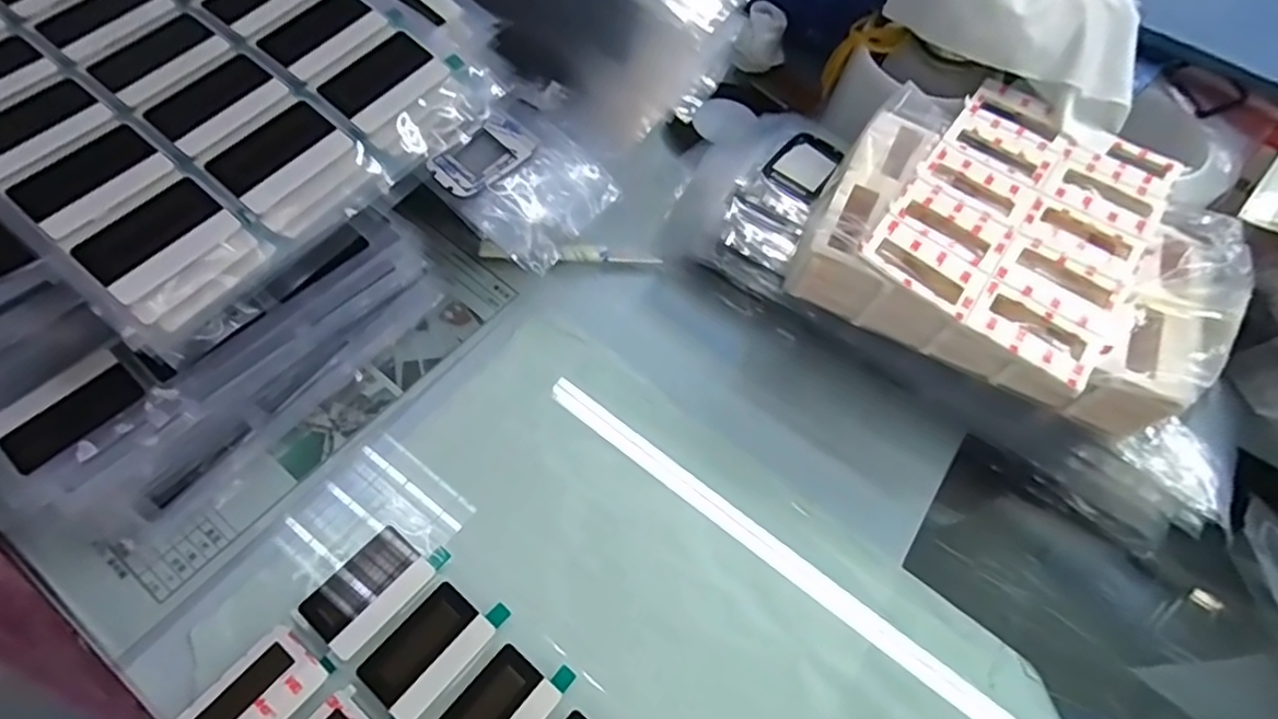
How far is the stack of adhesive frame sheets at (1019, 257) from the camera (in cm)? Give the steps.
Edge pixels: (837, 168), (1233, 341)
Actual size ~ 22.4 cm
Size in the image = sqrt((1233 - 837)**2 + (341 - 168)**2) = 432 px
Focal length ~ 660 px
Distance from the camera = focal length * actual size / size in the image = 660 * 22.4 / 432 = 34.2 cm
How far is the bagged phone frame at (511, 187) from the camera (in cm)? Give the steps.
Edge pixels: (469, 133), (577, 240)
Actual size ~ 8.6 cm
Size in the image = sqrt((577 - 469)**2 + (240 - 133)**2) = 152 px
Distance from the camera = focal length * actual size / size in the image = 660 * 8.6 / 152 = 37.3 cm
